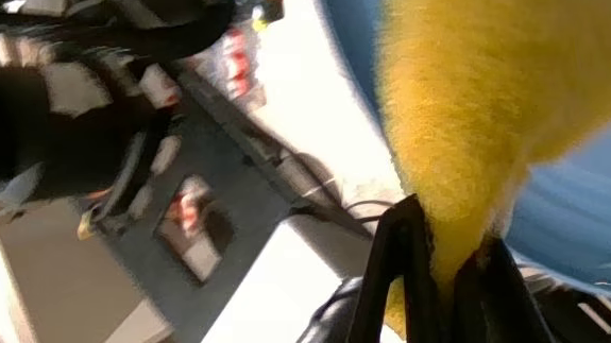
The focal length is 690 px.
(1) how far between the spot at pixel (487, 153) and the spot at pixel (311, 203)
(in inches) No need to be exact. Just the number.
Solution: 12
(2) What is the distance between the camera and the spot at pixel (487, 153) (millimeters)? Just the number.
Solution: 105
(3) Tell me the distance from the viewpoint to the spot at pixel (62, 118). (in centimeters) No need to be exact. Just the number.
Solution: 42
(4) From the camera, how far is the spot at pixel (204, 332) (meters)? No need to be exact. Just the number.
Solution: 0.45
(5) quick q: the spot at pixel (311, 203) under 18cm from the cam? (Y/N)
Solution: N.
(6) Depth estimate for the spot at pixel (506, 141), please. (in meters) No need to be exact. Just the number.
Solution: 0.11
